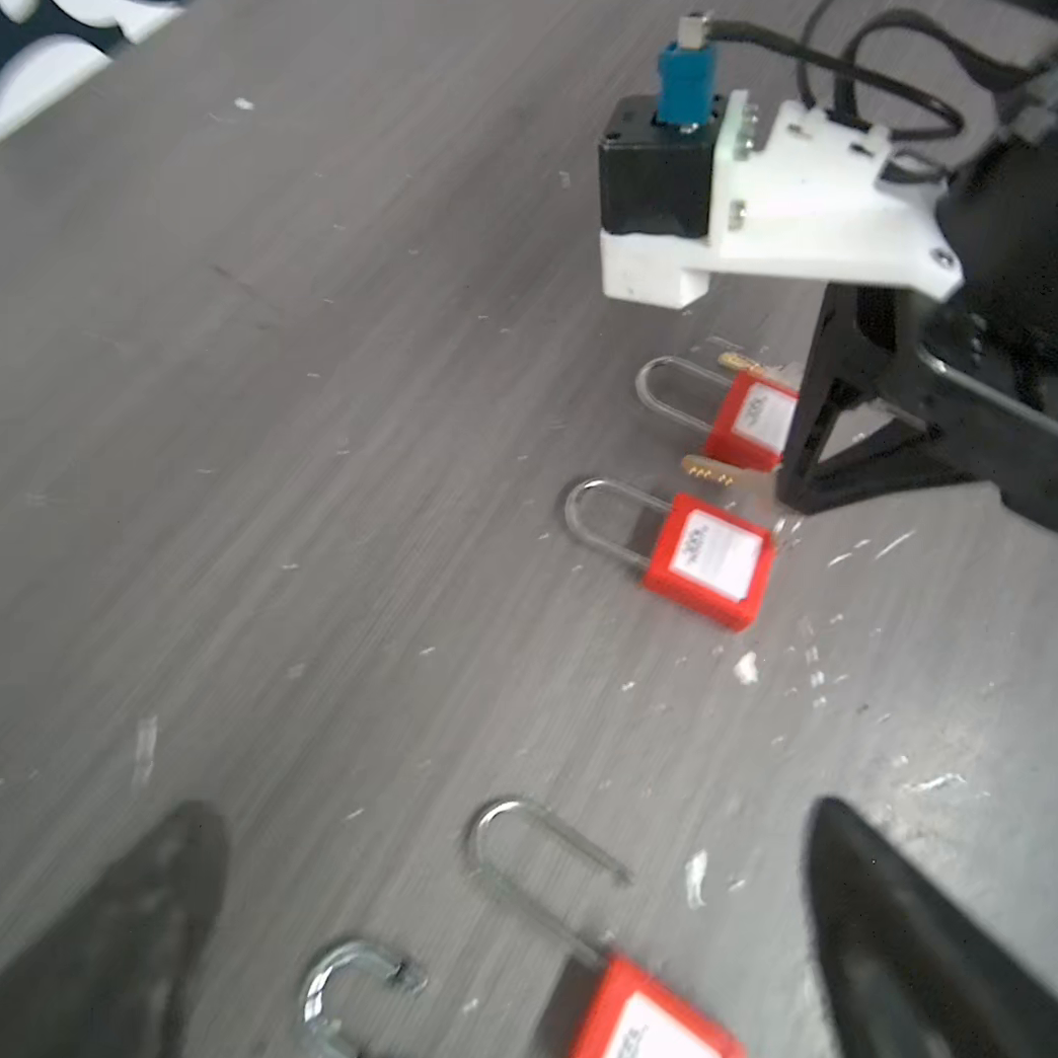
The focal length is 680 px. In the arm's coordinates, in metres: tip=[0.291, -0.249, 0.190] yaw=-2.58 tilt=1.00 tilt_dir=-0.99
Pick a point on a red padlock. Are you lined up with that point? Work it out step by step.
Red padlock: pixel (646, 1032)
Going straight down, the gripper lands at: (511, 872)
Offset right in the picture ~ 0.041 m
Offset up in the picture ~ -0.041 m
Picture right, in the arm's axes = (cos(yaw), sin(yaw)) = (cos(-2.58), sin(-2.58)) = (-0.846, -0.533)
Picture up, in the arm's axes = (-sin(yaw), cos(yaw)) = (0.533, -0.846)
Move = offset right * picture right + offset up * picture up = 0.041 * (-0.846, -0.533) + (-0.041) * (0.533, -0.846) = (-0.057, 0.013) m
Goal = tip + move = (0.291, -0.249) + (-0.057, 0.013) = (0.234, -0.236) m
Length of the move = sqrt((-0.057)**2 + 0.013**2) = 0.058 m
Lined up (within 0.02 m)? 0.058 >= 0.02, so no
